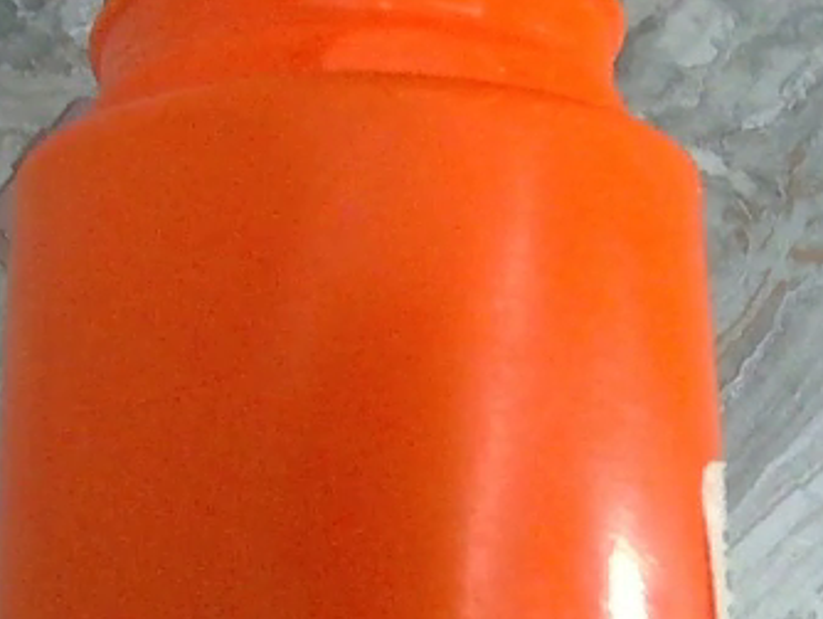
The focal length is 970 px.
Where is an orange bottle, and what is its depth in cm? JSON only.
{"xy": [358, 561], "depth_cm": 5.4}
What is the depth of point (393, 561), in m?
0.054
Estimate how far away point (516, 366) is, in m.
0.057
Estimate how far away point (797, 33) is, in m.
0.230
